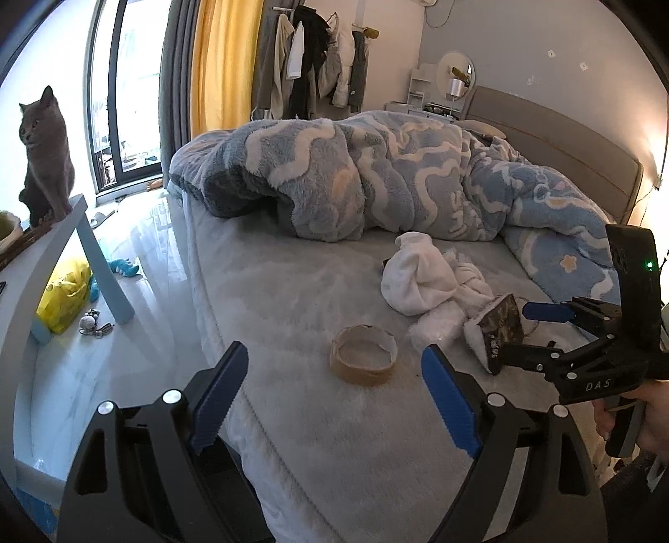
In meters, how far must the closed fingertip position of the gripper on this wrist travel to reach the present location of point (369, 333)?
0.077

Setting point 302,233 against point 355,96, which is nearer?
point 302,233

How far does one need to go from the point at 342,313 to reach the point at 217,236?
21.7 centimetres

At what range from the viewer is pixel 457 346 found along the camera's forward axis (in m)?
0.210

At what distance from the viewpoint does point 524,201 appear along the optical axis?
356mm

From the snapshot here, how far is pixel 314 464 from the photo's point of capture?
13.2 centimetres

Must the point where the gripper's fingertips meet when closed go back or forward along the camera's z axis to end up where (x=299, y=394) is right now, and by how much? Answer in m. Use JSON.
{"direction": "forward", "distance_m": 0.039}

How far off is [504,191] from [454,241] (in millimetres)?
144

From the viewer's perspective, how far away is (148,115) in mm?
1340

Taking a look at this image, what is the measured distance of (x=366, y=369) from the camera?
16.8 centimetres

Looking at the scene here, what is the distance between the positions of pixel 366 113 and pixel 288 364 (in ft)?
1.411

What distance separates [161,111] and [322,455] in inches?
75.74

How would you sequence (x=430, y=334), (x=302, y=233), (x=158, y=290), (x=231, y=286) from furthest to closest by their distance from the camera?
(x=158, y=290)
(x=302, y=233)
(x=231, y=286)
(x=430, y=334)

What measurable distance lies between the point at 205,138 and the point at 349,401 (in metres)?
0.907

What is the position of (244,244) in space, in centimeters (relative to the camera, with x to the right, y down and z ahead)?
(-10.9, -4.1, 30.6)

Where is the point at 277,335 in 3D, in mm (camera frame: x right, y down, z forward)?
(-46, 49, 208)

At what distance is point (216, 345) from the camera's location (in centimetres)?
21.8

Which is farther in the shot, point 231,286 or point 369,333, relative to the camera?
point 231,286

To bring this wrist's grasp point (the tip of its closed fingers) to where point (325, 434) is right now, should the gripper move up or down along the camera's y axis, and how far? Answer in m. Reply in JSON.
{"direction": "down", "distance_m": 0.069}

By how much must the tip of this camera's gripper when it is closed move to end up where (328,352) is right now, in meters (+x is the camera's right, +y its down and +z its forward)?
(-0.003, 0.024, 0.066)

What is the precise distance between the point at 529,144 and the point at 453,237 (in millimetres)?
1639

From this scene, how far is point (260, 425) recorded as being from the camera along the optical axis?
157 millimetres

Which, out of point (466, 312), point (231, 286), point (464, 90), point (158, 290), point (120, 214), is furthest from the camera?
point (464, 90)

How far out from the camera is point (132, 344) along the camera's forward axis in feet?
2.009

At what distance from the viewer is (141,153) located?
151.1 cm

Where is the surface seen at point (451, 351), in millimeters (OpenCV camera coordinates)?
(106, 67, 205)

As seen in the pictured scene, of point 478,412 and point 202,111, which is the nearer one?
point 478,412
